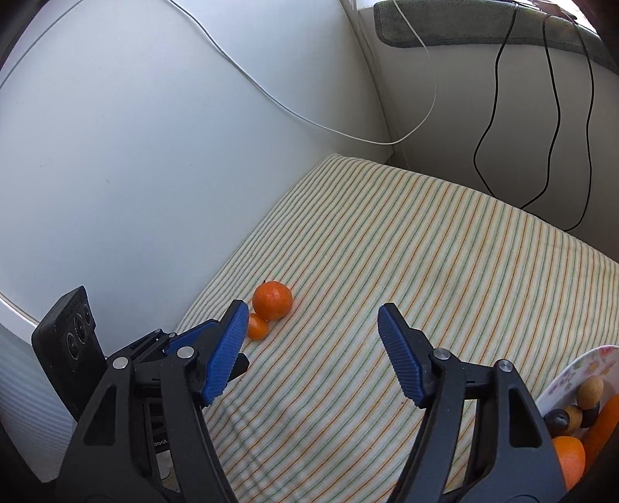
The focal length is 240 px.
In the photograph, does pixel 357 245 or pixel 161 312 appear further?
pixel 161 312

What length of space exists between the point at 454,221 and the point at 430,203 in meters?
0.03

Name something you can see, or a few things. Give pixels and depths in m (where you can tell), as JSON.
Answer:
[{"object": "flowered plate", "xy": [573, 372]}, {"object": "white cable", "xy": [309, 121]}, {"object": "smaller tangerine", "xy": [257, 326], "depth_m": 0.199}, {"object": "larger tangerine", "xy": [272, 300], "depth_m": 0.196}]

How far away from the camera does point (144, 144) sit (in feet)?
0.57

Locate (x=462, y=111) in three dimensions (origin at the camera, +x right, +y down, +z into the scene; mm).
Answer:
(217, -191, 249)

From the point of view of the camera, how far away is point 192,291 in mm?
277

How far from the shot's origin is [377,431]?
12.5 cm

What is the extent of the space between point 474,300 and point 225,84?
31.0 cm

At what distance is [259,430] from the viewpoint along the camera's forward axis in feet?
0.50

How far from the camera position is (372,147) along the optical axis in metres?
0.40

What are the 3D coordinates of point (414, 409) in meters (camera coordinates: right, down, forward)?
(0.072, 0.114, 0.125)

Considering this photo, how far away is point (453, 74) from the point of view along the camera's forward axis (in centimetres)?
21.6

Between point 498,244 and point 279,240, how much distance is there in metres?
0.23

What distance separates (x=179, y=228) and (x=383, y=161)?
1.258ft

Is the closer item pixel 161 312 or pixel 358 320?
pixel 358 320

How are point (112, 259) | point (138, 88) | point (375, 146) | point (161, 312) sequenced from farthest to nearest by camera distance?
1. point (375, 146)
2. point (161, 312)
3. point (112, 259)
4. point (138, 88)

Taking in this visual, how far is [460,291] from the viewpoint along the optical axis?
6.19 inches

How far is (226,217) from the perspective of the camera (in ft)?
0.90
